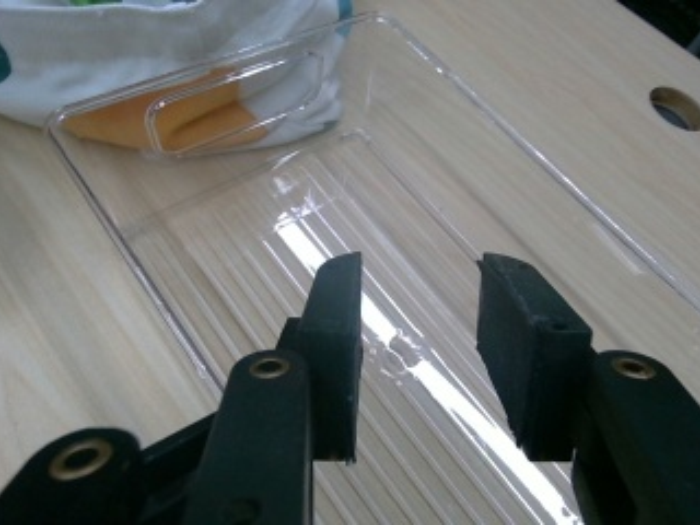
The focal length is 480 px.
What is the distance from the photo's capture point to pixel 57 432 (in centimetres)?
19.1

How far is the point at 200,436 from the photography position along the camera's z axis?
0.07m

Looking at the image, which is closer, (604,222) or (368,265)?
(368,265)

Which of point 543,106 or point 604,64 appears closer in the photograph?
point 543,106

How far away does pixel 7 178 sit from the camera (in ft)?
0.80

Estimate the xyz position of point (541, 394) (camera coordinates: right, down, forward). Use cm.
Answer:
(3.1, 2.1, 7.4)

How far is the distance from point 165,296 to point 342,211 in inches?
3.91

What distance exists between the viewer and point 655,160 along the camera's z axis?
322 millimetres

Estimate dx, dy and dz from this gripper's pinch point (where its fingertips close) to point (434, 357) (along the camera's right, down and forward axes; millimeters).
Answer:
(25, 37, 114)

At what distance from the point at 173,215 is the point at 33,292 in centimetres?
6.9

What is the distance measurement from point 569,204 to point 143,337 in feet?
0.82

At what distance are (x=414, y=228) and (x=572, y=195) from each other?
112mm

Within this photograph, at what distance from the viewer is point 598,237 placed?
279 millimetres

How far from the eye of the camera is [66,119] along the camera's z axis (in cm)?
22.9

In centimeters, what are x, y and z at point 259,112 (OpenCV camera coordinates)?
(-4.8, -8.0, 25.6)

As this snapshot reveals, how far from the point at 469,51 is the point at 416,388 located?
0.857 feet

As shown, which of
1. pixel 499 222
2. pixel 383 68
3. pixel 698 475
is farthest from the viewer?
pixel 383 68

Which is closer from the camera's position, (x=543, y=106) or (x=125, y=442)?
(x=125, y=442)

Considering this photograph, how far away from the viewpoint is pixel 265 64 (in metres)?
0.23

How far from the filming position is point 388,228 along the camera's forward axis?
260 mm

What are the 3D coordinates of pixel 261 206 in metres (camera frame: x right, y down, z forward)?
(-0.046, -0.030, 0.255)

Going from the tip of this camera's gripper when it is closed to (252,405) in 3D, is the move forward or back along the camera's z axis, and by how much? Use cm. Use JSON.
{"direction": "back", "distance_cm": 4.9}

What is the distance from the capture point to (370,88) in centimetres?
31.5

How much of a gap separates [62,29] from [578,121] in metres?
0.31

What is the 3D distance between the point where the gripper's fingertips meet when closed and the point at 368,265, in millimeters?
135

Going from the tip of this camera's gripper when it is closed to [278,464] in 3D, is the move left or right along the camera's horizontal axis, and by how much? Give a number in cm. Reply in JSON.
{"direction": "left", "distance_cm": 2.4}

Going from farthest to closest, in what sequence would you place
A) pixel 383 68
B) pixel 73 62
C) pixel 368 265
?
pixel 383 68 → pixel 368 265 → pixel 73 62
